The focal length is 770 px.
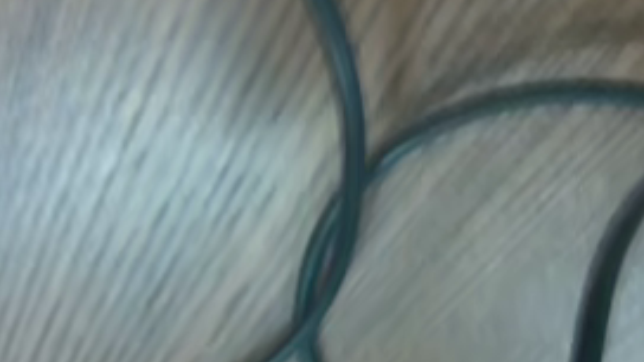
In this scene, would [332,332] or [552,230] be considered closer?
[552,230]

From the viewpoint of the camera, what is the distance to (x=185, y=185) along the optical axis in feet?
0.45

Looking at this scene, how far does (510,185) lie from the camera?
12.6 centimetres

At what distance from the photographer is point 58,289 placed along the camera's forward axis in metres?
0.16

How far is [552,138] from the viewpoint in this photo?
12.0 centimetres

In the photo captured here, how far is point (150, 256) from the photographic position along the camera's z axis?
0.15 metres

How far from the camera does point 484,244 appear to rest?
0.13m

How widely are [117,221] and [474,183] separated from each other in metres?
0.07

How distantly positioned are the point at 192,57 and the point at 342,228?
0.124 feet

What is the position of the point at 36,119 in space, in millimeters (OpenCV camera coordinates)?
(-47, -10, 137)

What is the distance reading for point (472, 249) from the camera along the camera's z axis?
0.13 metres

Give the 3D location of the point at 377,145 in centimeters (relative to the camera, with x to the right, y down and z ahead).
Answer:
(1.0, -0.6, 12.7)

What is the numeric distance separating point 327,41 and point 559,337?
7.1 centimetres

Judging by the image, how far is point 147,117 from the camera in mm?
132

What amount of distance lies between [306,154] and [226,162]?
14 mm

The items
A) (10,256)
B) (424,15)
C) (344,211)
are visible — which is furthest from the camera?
(10,256)

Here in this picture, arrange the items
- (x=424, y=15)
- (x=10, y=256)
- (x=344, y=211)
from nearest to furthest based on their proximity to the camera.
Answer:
(x=424, y=15) < (x=344, y=211) < (x=10, y=256)

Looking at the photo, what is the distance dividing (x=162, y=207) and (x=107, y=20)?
3.5 centimetres

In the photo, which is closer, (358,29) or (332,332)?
(358,29)

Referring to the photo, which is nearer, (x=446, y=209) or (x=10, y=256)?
(x=446, y=209)

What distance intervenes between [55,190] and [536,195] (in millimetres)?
85

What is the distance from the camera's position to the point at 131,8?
0.401 ft

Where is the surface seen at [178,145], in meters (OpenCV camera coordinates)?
(-0.024, -0.006, 0.134)
